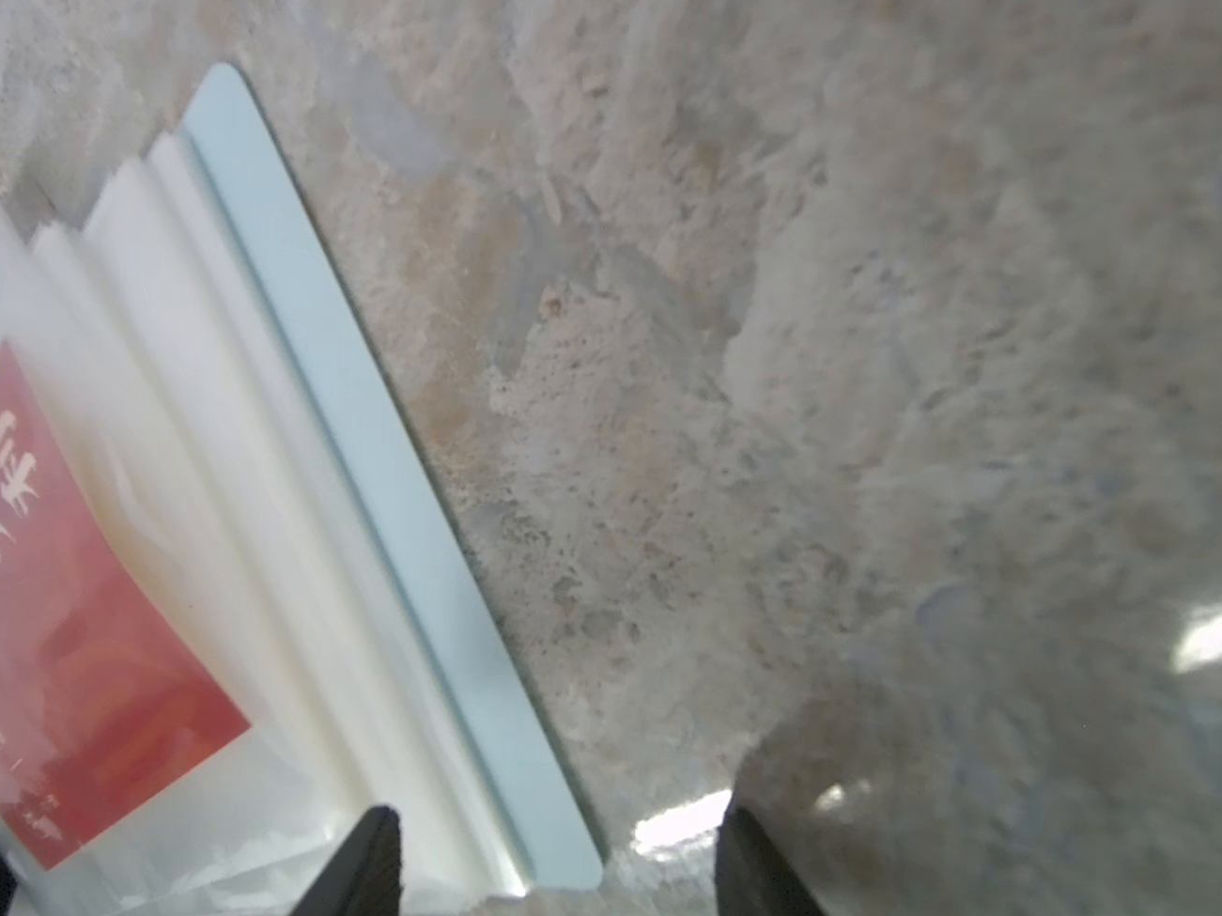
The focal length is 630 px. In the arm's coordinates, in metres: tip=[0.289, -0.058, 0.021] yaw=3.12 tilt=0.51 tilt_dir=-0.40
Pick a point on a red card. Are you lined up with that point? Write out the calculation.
Red card: at (78, 706)
Spot straight below the gripper: (621, 763)
Gap right in the picture ≈ -0.153 m
Gap up in the picture ≈ -0.028 m (as if seen from straight overhead; perspective puts the point's pixel above the landing spot)
Picture right, in the arm's axes = (cos(yaw), sin(yaw)) = (cos(3.12), sin(3.12)) = (-1.000, 0.022)
Picture up, in the arm's axes = (-sin(yaw), cos(yaw)) = (-0.022, -1.000)
Move = gap right × picture right + gap up × picture up = -0.153 × (-1.000, 0.022) + (-0.028) × (-0.022, -1.000) = (0.154, 0.025) m
New position = tip + move = (0.289, -0.058) + (0.154, 0.025) = (0.443, -0.033) m
Length of the move = √(0.154² + 0.025²) = 0.156 m
Lined up (within 0.02 m)? 0.156 ≥ 0.02, so no
